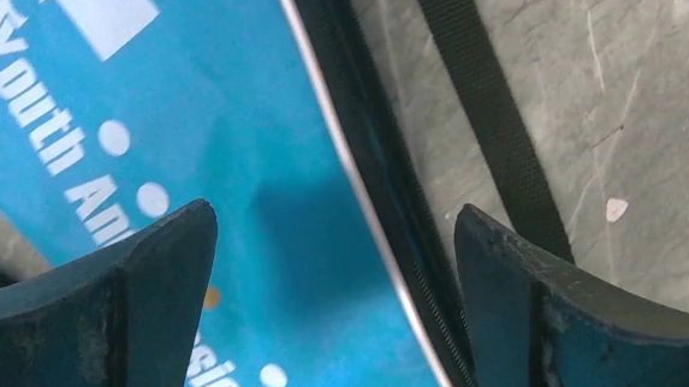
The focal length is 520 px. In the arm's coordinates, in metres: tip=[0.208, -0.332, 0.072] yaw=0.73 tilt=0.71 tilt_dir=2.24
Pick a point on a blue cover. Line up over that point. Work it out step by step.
Blue cover: at (147, 99)
Where the gripper would land: (332, 194)
Error right in the image ≈ -0.060 m
Error up in the image ≈ 0.029 m
Image right, in the arm's axes = (cos(yaw), sin(yaw)) = (cos(0.73), sin(0.73)) = (0.745, 0.667)
Image up, in the arm's axes = (-sin(yaw), cos(yaw)) = (-0.667, 0.745)
Move = error right × image right + error up × image up = -0.060 × (0.745, 0.667) + 0.029 × (-0.667, 0.745) = (-0.064, -0.018) m
New position = tip + move = (0.208, -0.332) + (-0.064, -0.018) = (0.144, -0.350) m
Length of the move = √((-0.064)² + (-0.018)²) = 0.066 m
Already lined up (within 0.02 m)? 0.066 ≥ 0.02, so no
